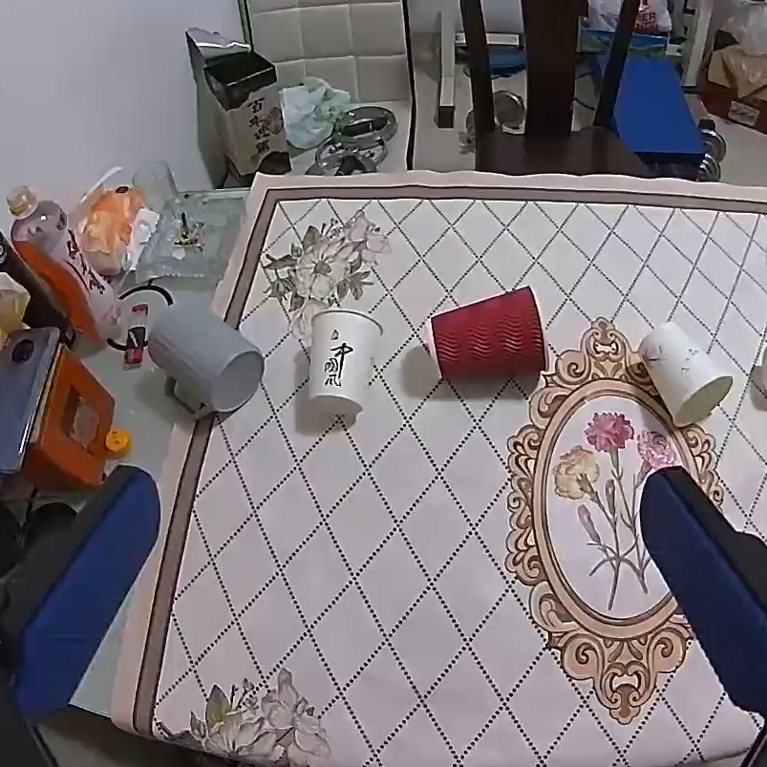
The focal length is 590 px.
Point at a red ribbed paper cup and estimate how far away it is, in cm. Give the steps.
Location: (495, 337)
Endpoints: (435, 355), (542, 326)
Size in the image = √((542 − 435)² + (355 − 326)²) = 111 px
Actual size ≈ 10.2 cm
Depth = focal length × actual size ÷ size in the image = 590 × 10.2 ÷ 111 = 54.2 cm
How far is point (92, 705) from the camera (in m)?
0.388
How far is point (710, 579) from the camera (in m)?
0.083
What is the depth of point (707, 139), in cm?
174.7
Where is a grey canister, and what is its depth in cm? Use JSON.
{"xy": [219, 368], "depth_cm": 52.9}
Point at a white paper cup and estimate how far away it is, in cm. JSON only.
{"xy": [691, 381], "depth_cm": 48.7}
